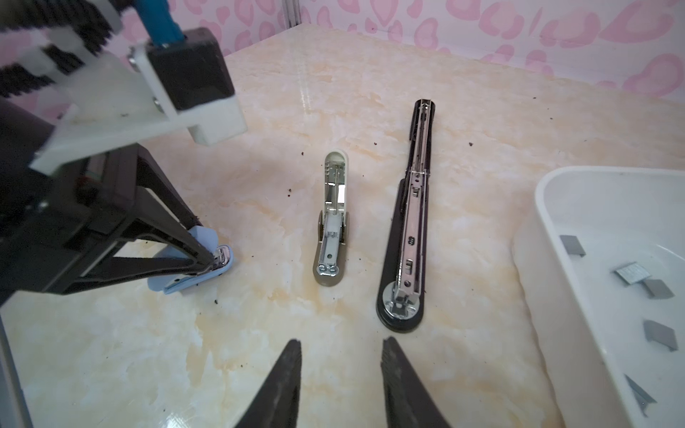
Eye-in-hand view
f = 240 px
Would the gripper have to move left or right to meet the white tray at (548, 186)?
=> right
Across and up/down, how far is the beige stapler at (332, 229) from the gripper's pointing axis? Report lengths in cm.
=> left: 0.5 centimetres / down: 2.3 centimetres
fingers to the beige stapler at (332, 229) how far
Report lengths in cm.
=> about 13.1 centimetres
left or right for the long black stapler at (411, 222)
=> right
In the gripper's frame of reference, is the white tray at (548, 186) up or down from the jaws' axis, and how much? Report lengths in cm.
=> up: 2.2 centimetres
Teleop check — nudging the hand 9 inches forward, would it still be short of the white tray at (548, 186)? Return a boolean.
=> false
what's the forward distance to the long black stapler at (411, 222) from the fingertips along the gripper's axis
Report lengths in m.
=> about 0.124 metres
